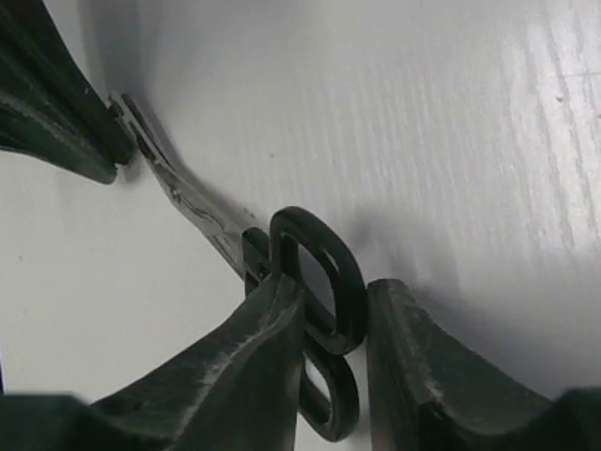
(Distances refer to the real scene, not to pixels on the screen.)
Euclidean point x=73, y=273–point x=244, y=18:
14 centimeters
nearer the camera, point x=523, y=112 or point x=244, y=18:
point x=523, y=112
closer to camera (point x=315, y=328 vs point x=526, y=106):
point x=526, y=106
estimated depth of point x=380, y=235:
16 centimeters
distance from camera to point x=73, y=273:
27 centimeters
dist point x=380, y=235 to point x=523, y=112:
5 centimeters
